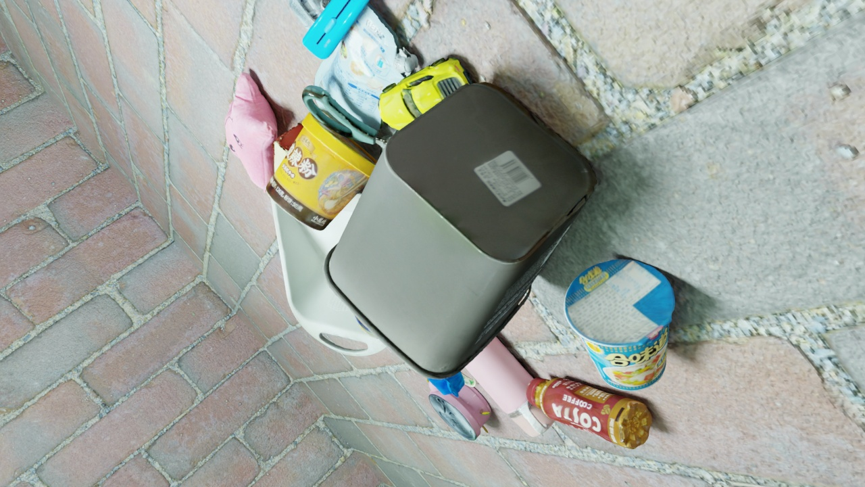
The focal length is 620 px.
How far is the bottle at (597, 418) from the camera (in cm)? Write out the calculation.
Edges: (526, 389), (649, 429)
Physical size ≈ 16.7 cm
Apparent size = √((649 − 526)² + (429 − 389)²) = 129 px
Distance = focal length × physical size ÷ apparent size = 620 × 16.7 ÷ 129 = 80.3 cm
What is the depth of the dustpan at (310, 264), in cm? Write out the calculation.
Edges: (353, 197), (380, 351)
Physical size ≈ 24.1 cm
Apparent size = √((380 − 353)² + (351 − 197)²) = 156 px
Distance = focal length × physical size ÷ apparent size = 620 × 24.1 ÷ 156 = 95.8 cm
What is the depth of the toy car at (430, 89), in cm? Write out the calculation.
Edges: (381, 118), (462, 65)
Physical size ≈ 9.6 cm
Apparent size = √((462 − 381)² + (118 − 65)²) = 97 px
Distance = focal length × physical size ÷ apparent size = 620 × 9.6 ÷ 97 = 61.4 cm
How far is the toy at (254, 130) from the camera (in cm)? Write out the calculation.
Edges: (251, 76), (251, 180)
Physical size ≈ 16.7 cm
Apparent size = 180 − 76 = 104 px
Distance = focal length × physical size ÷ apparent size = 620 × 16.7 ÷ 104 = 99.6 cm
